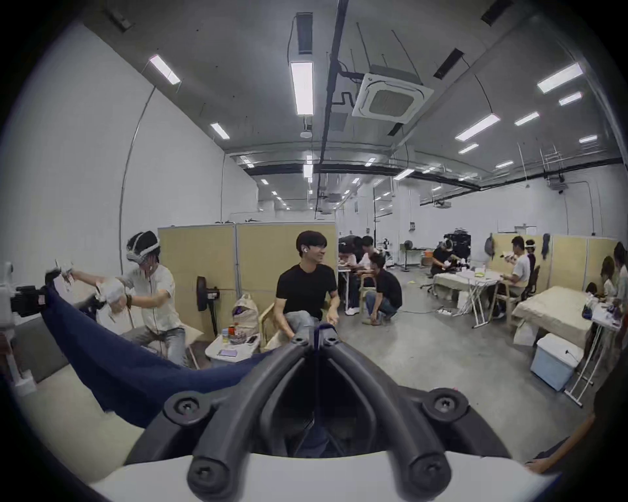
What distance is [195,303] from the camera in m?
1.681

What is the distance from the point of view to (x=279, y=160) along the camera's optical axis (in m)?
6.546

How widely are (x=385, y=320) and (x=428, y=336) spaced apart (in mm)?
770

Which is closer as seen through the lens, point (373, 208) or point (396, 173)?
point (396, 173)

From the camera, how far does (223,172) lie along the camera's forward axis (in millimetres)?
3369

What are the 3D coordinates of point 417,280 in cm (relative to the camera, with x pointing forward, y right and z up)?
(494.4, 305.8, -88.1)

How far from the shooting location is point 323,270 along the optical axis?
1476 mm

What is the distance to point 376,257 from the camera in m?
2.558

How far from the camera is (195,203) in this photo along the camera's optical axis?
2474 millimetres

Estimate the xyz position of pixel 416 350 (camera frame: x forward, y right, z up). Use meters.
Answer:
(1.737, 1.178, -1.139)

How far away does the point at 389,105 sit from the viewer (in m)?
2.144

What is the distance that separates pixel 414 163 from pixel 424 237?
10.371 feet

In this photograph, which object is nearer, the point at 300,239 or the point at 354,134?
the point at 300,239

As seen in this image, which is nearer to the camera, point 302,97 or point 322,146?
point 302,97

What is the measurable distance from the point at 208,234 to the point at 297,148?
20.442 feet

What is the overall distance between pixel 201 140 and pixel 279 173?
13.865 ft

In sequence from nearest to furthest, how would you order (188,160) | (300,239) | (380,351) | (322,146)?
(300,239)
(380,351)
(188,160)
(322,146)

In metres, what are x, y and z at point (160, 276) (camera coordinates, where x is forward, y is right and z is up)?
(1.025, -1.091, -0.179)

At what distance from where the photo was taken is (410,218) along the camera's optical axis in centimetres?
697.1

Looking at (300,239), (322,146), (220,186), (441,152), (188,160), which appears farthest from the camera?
(441,152)

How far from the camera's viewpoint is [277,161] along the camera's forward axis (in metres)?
6.561

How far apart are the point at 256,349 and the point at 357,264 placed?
237.5cm

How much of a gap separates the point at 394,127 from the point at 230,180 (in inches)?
233.87
